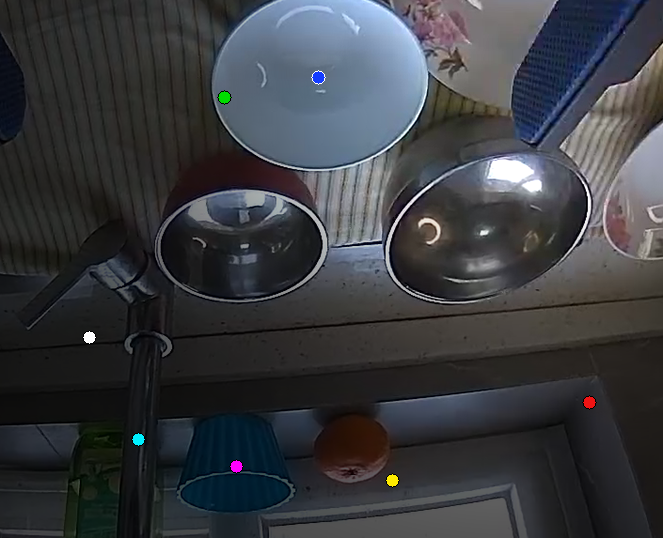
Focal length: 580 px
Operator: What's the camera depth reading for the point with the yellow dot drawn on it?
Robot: 611 mm.
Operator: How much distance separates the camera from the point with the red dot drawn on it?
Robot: 597 mm.
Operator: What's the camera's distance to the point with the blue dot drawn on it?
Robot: 317 mm.
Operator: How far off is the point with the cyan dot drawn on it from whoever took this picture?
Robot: 351 mm.
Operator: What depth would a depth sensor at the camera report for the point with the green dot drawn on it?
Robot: 289 mm.
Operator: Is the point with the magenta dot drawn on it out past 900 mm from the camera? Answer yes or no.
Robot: No.
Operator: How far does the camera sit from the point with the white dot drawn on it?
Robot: 553 mm.
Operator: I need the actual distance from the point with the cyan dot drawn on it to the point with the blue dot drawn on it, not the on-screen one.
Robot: 252 mm.
